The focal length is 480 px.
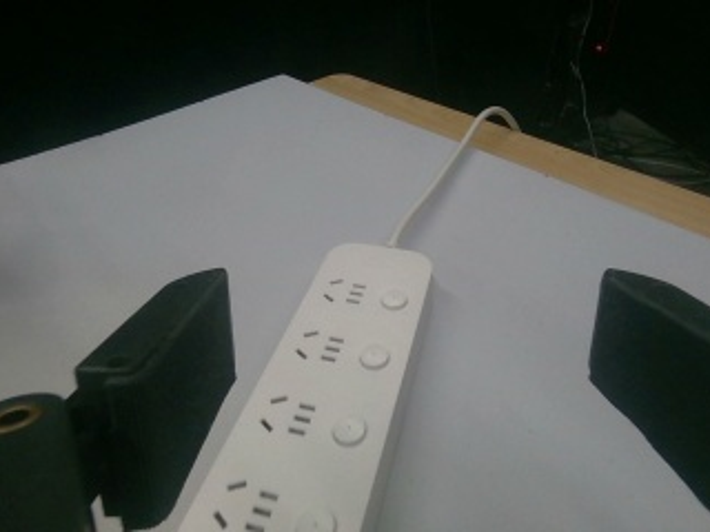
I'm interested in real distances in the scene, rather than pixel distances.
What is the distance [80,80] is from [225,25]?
248mm

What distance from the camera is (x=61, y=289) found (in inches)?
13.34

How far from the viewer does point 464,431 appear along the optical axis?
242mm

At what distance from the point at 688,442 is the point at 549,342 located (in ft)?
0.717

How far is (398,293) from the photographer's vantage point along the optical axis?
27.5cm

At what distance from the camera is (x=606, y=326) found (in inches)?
3.70

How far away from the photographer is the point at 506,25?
165.1 cm

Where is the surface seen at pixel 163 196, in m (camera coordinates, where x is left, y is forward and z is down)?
(0.171, 0.432, -0.062)

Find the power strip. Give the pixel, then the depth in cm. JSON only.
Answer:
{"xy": [333, 389], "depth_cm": 22.8}

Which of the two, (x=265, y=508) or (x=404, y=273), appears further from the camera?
(x=404, y=273)

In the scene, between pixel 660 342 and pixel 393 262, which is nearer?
pixel 660 342

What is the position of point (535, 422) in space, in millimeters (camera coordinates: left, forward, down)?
(-92, 244, 80)

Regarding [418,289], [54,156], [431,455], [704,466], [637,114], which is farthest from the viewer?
[637,114]

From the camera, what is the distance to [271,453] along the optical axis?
0.671 feet

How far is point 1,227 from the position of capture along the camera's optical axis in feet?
1.319

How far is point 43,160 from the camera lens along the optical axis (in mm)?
495

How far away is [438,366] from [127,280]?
0.226 m

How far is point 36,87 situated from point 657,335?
2.396ft
